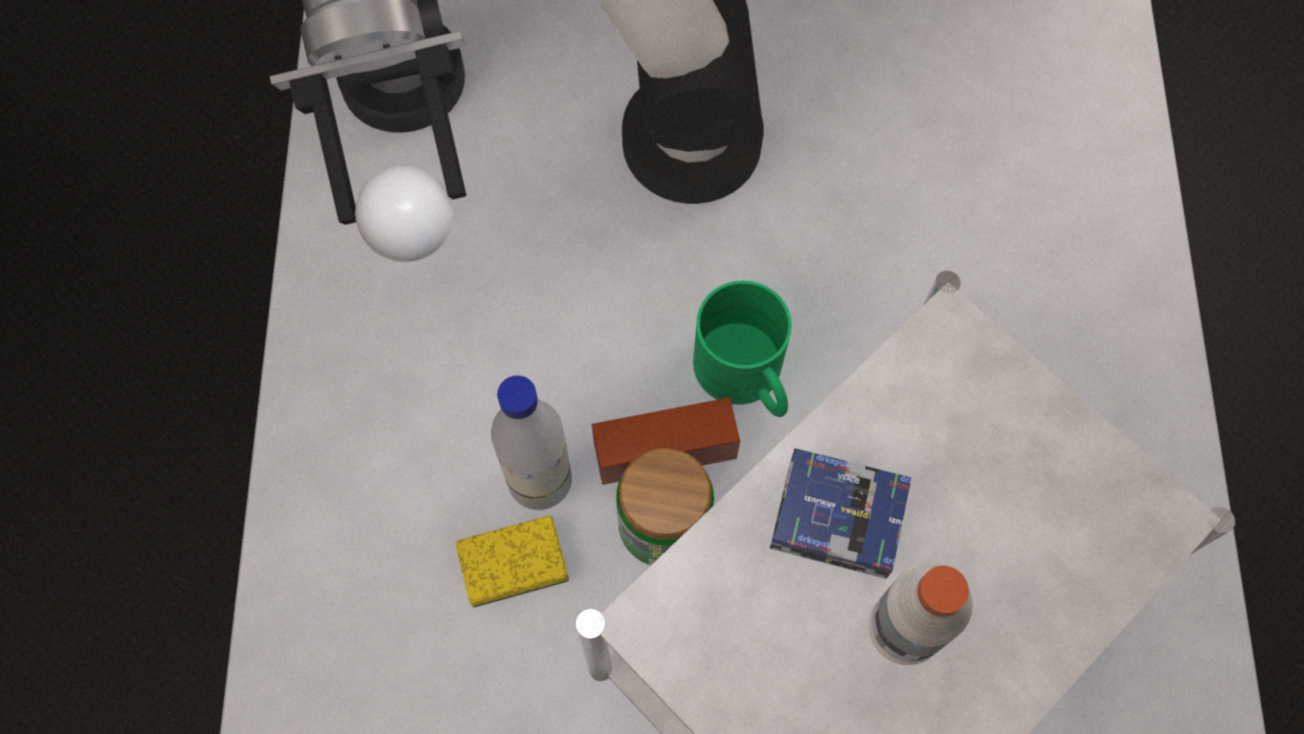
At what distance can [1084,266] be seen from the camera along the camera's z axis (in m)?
1.313

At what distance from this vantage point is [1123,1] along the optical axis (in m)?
1.426

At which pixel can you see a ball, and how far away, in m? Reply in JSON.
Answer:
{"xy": [403, 213], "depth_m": 0.892}

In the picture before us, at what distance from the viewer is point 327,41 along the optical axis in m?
0.889

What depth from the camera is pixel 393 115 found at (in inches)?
52.53

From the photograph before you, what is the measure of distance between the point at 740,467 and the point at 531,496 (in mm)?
199

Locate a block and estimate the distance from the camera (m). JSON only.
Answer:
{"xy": [667, 429], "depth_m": 1.193}

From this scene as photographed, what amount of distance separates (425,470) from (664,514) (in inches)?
10.10

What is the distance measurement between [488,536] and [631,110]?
1.479 ft

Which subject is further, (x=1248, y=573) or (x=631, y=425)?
(x=1248, y=573)

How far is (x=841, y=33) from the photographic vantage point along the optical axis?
141.1 cm

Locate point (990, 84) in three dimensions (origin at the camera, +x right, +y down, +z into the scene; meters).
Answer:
(0.352, -0.294, 1.388)

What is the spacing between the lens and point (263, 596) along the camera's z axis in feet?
3.917

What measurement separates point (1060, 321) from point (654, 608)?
0.557 m

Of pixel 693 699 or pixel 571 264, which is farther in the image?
pixel 571 264

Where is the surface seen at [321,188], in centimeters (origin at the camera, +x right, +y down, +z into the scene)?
(-33.2, -18.0, 134.2)

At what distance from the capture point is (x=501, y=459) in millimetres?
1106

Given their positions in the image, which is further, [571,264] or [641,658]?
[571,264]

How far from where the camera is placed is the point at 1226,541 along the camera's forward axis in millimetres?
1215
